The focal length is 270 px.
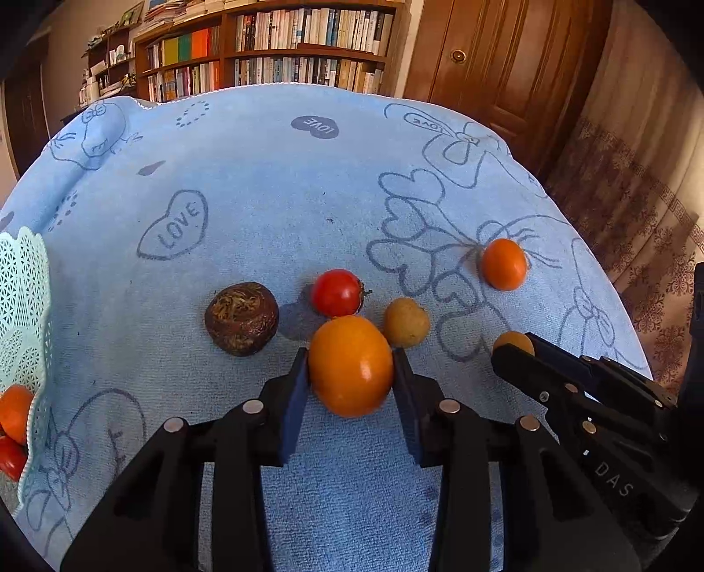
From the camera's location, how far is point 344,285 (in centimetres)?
14.3

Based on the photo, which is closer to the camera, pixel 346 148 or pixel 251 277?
pixel 251 277

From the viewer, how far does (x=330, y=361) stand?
101mm

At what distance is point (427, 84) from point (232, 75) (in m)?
0.962

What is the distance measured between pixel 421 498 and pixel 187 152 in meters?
0.366

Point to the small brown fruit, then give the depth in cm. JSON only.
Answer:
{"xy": [406, 322], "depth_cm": 13.5}

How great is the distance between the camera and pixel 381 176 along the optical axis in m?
0.248

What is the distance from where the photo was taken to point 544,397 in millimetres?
93

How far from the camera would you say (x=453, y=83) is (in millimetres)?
908

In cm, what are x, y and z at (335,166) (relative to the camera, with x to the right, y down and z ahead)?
(-1.3, -12.1, 24.9)

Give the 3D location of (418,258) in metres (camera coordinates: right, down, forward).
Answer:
(0.050, -0.022, 0.192)

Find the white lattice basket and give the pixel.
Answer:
(22, 308)

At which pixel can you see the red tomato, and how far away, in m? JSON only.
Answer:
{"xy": [337, 293], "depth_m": 0.142}

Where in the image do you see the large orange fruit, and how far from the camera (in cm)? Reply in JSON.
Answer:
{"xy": [351, 365], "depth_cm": 9.9}

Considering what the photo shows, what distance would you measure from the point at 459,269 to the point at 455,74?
124.0cm

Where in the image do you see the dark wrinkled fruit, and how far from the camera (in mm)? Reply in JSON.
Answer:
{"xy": [242, 318], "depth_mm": 122}

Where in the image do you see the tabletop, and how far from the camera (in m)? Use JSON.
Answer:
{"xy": [264, 185], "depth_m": 0.216}

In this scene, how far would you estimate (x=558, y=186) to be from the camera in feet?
2.869

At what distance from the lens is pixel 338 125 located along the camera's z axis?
1.056ft

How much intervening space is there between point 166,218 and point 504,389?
27.1cm

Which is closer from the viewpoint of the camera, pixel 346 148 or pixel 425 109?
pixel 346 148

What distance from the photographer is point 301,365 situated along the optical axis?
4.00 inches

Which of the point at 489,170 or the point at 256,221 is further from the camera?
the point at 489,170
